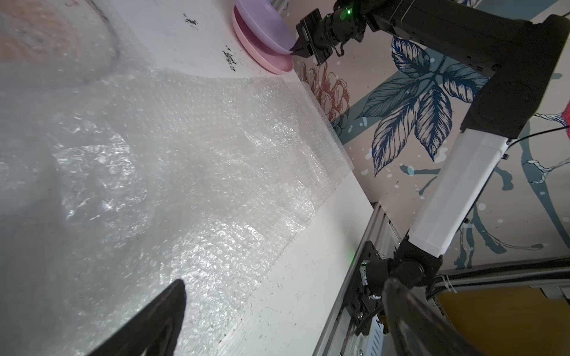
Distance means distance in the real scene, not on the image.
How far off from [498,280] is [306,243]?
0.601m

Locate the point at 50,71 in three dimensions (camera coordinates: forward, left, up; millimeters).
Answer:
(197, 231, 95)

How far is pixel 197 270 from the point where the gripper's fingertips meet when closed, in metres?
0.164

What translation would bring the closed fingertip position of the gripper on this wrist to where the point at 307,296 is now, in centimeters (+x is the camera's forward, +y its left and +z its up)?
(21.6, -3.7, -12.8)

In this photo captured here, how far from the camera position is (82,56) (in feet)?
0.726

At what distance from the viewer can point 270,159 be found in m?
0.381

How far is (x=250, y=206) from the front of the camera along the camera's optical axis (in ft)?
0.999

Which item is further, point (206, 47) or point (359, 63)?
point (359, 63)

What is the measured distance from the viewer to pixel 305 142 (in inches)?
19.25

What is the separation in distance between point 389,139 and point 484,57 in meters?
0.334

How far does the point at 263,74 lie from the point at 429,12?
1.112 ft

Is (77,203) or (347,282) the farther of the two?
(347,282)

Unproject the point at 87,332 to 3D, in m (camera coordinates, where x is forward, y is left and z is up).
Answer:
(0.152, 0.150, -0.113)

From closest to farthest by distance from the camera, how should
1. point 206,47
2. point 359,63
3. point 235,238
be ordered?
point 235,238 → point 206,47 → point 359,63

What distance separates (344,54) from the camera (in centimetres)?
61.1

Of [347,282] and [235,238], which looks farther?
[347,282]

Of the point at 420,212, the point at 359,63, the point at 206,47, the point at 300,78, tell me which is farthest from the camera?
the point at 300,78

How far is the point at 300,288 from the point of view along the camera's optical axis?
1.009ft

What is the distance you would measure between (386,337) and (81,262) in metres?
0.510

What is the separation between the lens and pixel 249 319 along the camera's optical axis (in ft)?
0.779

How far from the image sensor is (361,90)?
61.5 cm

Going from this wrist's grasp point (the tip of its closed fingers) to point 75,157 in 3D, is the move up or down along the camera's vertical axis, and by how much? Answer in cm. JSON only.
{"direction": "up", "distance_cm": 6.5}

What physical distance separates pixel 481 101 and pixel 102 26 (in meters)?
0.498

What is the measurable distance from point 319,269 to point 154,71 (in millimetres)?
394

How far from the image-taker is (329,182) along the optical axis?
495 mm

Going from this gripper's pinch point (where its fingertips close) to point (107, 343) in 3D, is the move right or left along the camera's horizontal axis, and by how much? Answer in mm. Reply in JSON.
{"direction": "left", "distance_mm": 54}

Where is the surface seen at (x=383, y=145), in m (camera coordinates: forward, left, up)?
(0.624, -0.310, 0.083)
